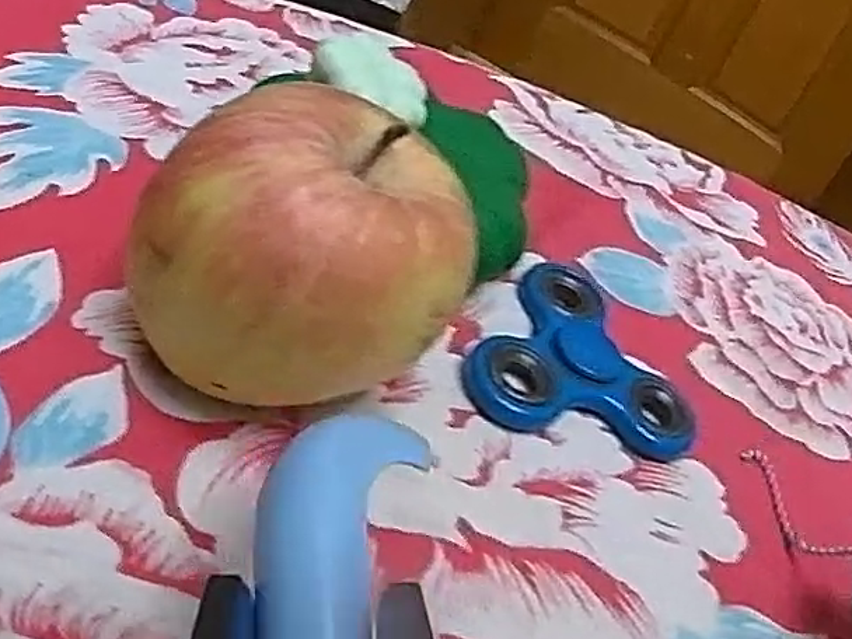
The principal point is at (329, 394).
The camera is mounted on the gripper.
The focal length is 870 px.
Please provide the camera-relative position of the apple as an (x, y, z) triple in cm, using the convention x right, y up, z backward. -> (-0.4, 2.4, -15.4)
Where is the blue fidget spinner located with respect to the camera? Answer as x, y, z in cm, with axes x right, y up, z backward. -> (6.3, 0.4, -22.8)
